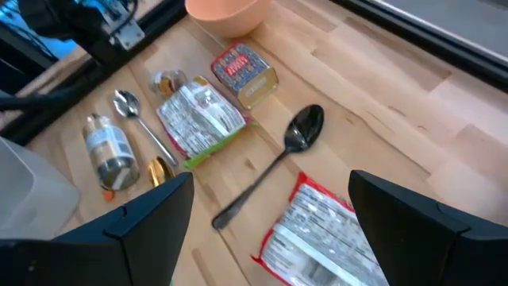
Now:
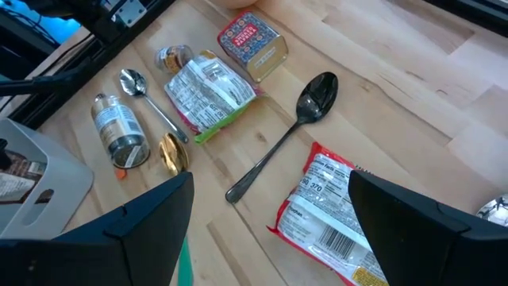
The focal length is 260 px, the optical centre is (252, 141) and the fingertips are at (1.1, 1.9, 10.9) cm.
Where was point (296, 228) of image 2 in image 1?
[279, 258]
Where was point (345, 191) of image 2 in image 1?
[328, 222]
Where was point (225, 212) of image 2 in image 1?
[211, 238]
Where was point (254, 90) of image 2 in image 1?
[244, 118]
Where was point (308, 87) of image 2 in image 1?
[295, 119]
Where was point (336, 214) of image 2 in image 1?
[319, 247]
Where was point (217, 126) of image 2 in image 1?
[207, 152]
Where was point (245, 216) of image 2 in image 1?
[230, 244]
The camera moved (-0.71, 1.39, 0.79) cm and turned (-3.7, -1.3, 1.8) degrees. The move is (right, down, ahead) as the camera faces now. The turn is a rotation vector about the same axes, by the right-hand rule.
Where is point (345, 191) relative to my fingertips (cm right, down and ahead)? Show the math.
In image 1: (328, 222)
Lens distortion: small, but the point shifts too little to triangulate reliably
Depth by eye ≈ 25.9 cm
Right of the camera ≈ 9.4 cm
Down from the camera ≈ 4.9 cm
Offset = (right, down, depth) − fingertips = (9.4, 4.9, 25.9) − (1.1, 1.9, 10.9) = (8.3, 3.0, 15.0) cm
Would closing now pinch that exact spot? no
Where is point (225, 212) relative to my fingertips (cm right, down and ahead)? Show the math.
In image 1: (211, 238)
Lens distortion: small
Corrected for the turn = (211, 238) rotated by (3.7, 1.3, -1.8) degrees = (221, 220)
Disparity in y = 220 − 212 = 8 px, too small to triangulate
Depth by eye ≈ 32.6 cm
Right of the camera = (x − centre x) × depth ÷ focal length = (225 − 252) × 32.6 ÷ 260 = -3.4 cm
Down from the camera = (y − centre y) × depth ÷ focal length = (212 − 141) × 32.6 ÷ 260 = 8.9 cm
Offset = (right, down, depth) − fingertips = (-3.4, 8.9, 32.6) − (1.1, 1.9, 10.9) = (-4.5, 7.0, 21.7) cm
Would closing now pinch that exact spot? no
